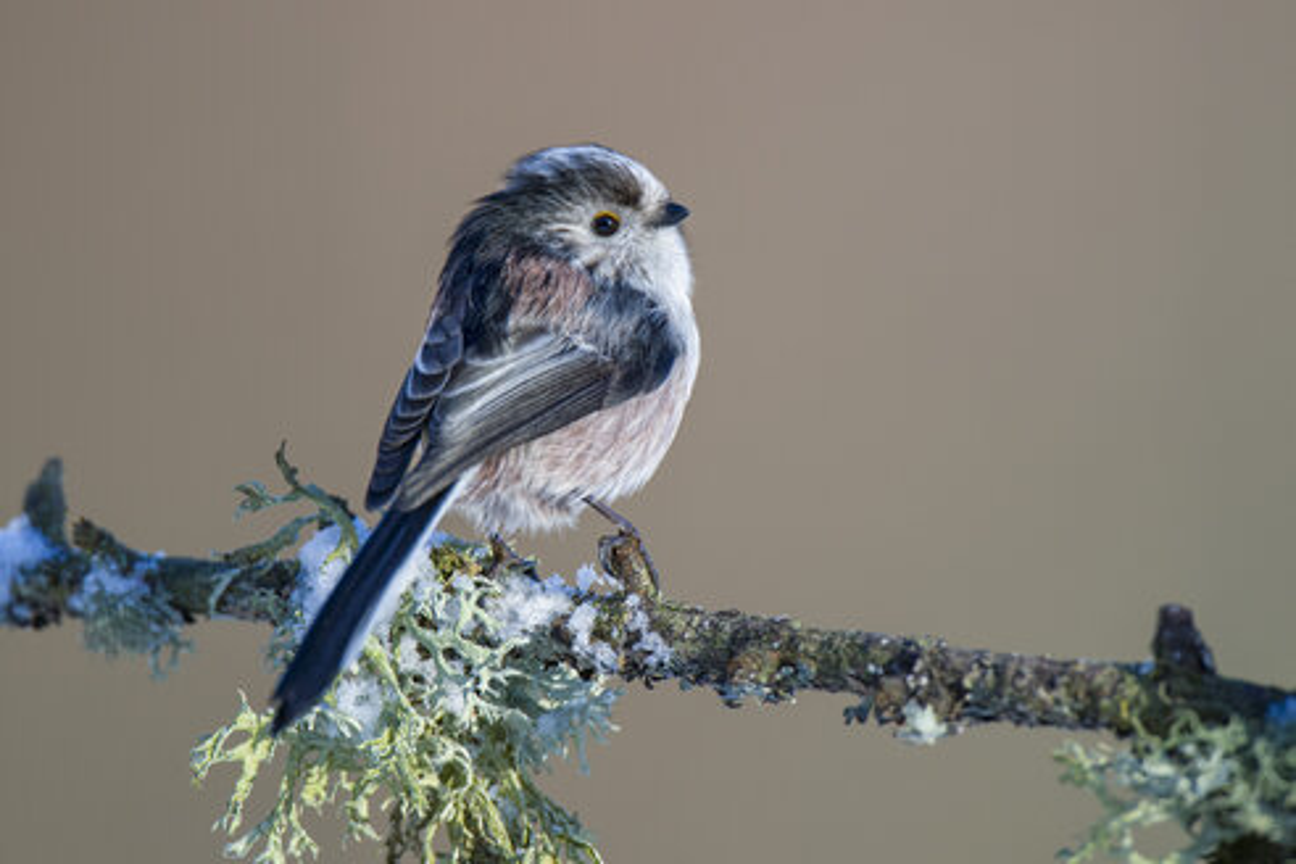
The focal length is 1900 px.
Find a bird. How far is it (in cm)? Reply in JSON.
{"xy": [525, 383], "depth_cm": 32.7}
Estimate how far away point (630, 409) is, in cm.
34.7
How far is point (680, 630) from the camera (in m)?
0.27
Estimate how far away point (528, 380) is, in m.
0.33
